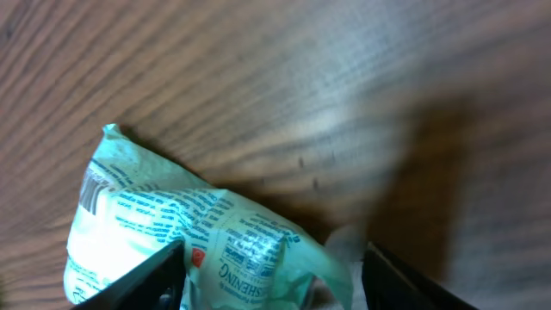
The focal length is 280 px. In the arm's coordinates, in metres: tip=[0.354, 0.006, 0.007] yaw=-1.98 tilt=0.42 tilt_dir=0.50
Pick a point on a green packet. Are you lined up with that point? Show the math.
Green packet: at (150, 206)
Where the gripper would land: (272, 256)
Offset right in the picture ≈ -0.044 m
Offset up in the picture ≈ 0.015 m
Picture right, in the arm's axes = (cos(yaw), sin(yaw)) = (cos(-1.98), sin(-1.98)) = (-0.398, -0.917)
Picture up, in the arm's axes = (-sin(yaw), cos(yaw)) = (0.917, -0.398)
Move = offset right × picture right + offset up × picture up = -0.044 × (-0.398, -0.917) + 0.015 × (0.917, -0.398) = (0.031, 0.034) m
Goal = tip + move = (0.354, 0.006) + (0.031, 0.034) = (0.385, 0.040) m
Distance to move = √(0.031² + 0.034²) = 0.046 m
Lined up (within 0.02 m)? 0.046 ≥ 0.02, so no
